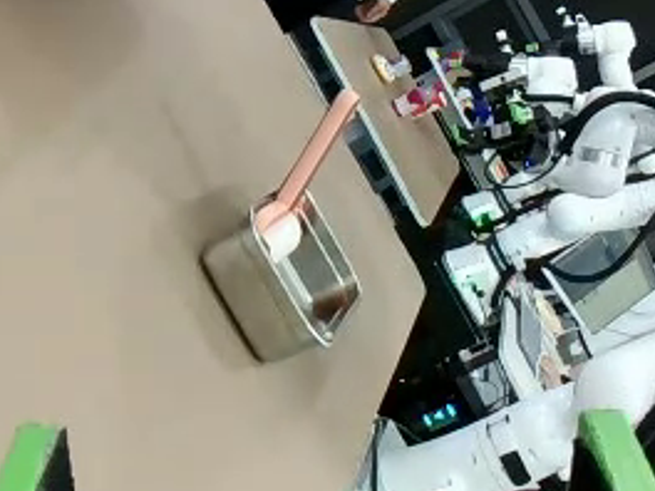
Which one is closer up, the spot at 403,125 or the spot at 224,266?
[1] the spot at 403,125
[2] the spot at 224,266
[2] the spot at 224,266
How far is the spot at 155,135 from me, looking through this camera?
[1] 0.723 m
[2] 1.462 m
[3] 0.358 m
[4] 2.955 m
[1] 0.723 m
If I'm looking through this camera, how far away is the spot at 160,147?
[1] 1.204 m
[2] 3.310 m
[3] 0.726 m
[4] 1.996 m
[3] 0.726 m
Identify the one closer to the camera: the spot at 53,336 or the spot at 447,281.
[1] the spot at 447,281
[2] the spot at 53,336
[2] the spot at 53,336
